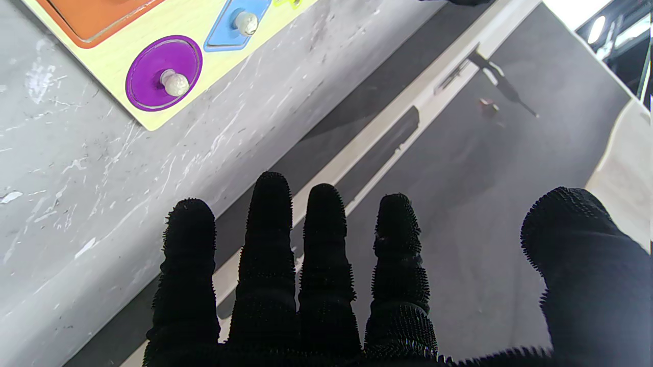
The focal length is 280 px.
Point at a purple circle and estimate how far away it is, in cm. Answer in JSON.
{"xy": [164, 74], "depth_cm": 15.4}
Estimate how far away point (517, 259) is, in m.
0.624
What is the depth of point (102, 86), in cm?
13.5
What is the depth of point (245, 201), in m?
0.486
